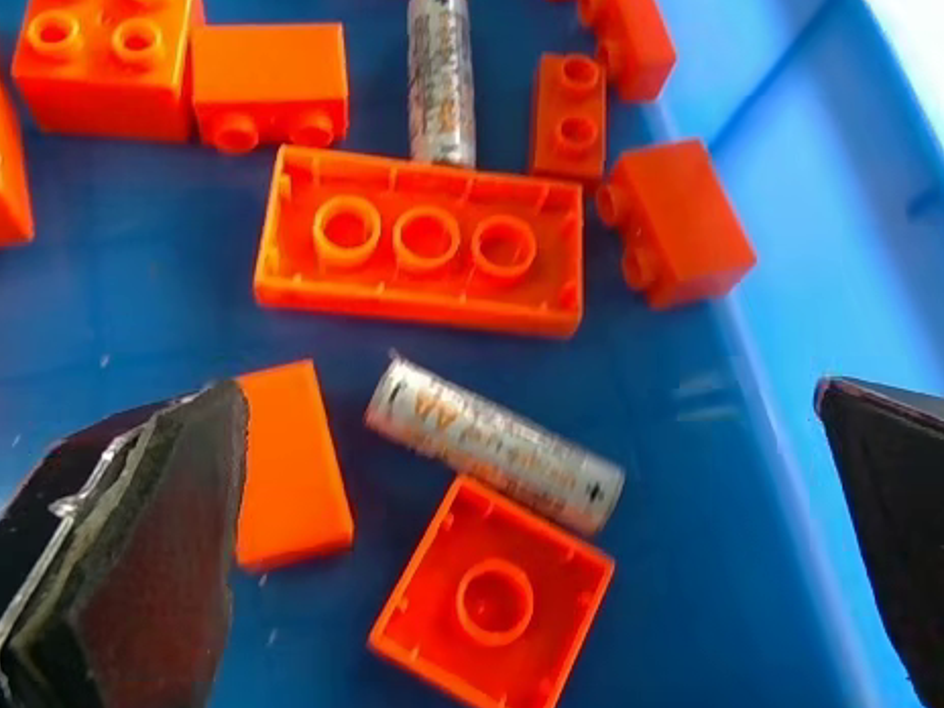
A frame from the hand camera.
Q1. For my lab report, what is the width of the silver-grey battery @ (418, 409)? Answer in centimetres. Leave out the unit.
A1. 1.2

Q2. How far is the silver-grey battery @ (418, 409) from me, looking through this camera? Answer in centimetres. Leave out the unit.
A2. 14.0

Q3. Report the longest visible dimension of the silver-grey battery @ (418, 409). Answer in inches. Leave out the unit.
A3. 1.8

